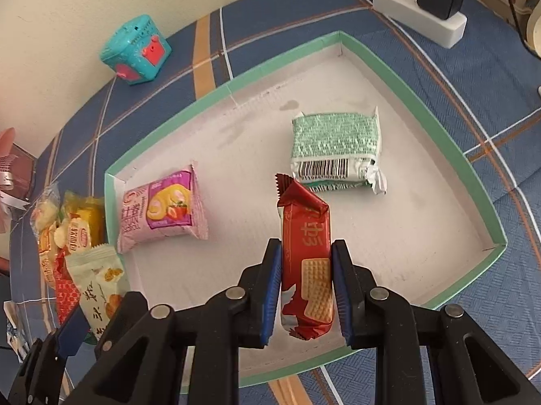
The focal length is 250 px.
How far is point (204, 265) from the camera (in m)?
0.187
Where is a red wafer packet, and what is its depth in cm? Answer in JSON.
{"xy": [305, 259], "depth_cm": 10.8}
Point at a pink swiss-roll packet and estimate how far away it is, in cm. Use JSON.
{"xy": [163, 211], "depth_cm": 17.0}
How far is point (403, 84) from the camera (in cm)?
17.6
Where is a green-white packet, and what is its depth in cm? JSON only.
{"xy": [335, 146], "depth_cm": 16.9}
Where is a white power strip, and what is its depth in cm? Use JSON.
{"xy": [417, 12], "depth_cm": 21.2}
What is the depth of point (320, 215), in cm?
11.9
